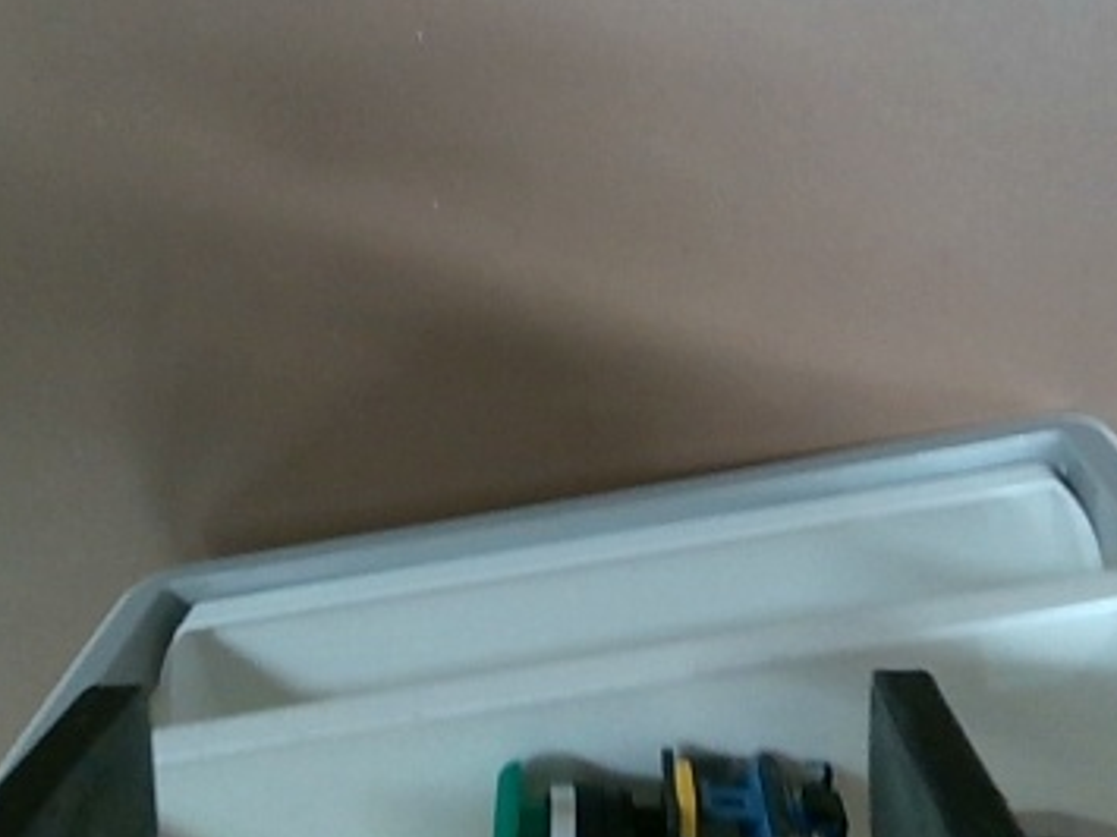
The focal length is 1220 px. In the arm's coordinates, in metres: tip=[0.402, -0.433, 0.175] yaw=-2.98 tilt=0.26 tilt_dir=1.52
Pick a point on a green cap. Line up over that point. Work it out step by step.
Green cap: at (665, 829)
Spot straight below the gripper: (592, 257)
Gap right in the image ≈ 0.020 m
Gap up in the image ≈ -0.088 m
Image right, in the arm's axes = (cos(yaw), sin(yaw)) = (cos(-2.98), sin(-2.98)) = (-0.987, -0.161)
Image up, in the arm's axes = (-sin(yaw), cos(yaw)) = (0.161, -0.987)
Move = gap right × image right + gap up × image up = 0.020 × (-0.987, -0.161) + (-0.088) × (0.161, -0.987) = (-0.034, 0.084) m
New position = tip + move = (0.402, -0.433) + (-0.034, 0.084) = (0.368, -0.349) m
Length of the move = √((-0.034)² + 0.084²) = 0.091 m
Already lined up (within 0.02 m)? 0.091 ≥ 0.02, so no
